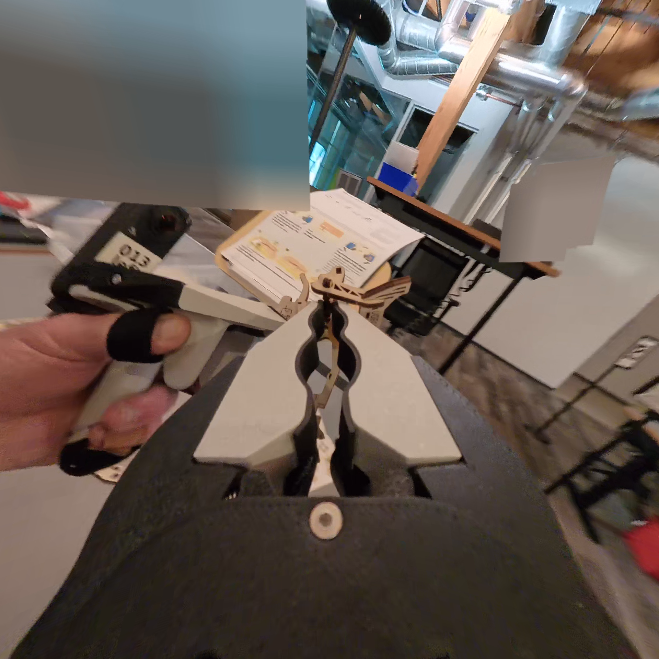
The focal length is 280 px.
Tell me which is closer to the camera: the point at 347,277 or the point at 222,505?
the point at 222,505

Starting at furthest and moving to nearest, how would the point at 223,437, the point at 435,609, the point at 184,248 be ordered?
the point at 184,248 → the point at 223,437 → the point at 435,609

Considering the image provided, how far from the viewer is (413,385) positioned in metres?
0.083

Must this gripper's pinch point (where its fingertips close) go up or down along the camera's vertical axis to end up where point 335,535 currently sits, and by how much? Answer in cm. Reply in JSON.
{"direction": "down", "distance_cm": 5.1}

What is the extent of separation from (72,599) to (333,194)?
820 mm

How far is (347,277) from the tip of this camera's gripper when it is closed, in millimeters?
423

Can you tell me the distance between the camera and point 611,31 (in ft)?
8.398

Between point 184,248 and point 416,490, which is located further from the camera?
point 184,248

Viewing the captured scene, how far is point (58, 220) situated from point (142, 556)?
2.622ft

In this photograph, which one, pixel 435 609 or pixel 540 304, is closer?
pixel 435 609

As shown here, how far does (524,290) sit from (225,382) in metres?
4.849

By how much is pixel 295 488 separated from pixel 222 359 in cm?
31.7

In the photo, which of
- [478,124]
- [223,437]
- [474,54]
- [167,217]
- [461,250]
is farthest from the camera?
[478,124]

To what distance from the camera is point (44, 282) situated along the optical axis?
1.782 feet

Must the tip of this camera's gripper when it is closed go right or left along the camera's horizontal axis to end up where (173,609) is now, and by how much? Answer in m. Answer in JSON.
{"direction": "left", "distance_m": 0.023}

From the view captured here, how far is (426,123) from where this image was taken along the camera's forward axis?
12.445ft

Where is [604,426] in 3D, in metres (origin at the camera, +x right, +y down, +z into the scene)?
(3.926, 1.386, 3.951)

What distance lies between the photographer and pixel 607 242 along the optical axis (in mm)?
3528

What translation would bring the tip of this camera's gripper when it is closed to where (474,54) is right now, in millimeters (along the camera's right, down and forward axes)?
(1159, -2188, 2058)

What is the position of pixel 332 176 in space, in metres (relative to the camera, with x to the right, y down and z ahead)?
(0.051, -2.665, 4.819)

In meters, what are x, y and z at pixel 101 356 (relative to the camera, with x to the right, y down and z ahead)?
(-0.127, 0.015, 0.154)

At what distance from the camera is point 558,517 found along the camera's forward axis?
1797 mm

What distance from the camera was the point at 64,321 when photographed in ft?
0.490

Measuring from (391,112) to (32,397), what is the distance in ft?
17.149

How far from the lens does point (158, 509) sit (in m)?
0.054

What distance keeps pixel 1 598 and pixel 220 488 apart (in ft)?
1.173

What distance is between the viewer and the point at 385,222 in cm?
70.6
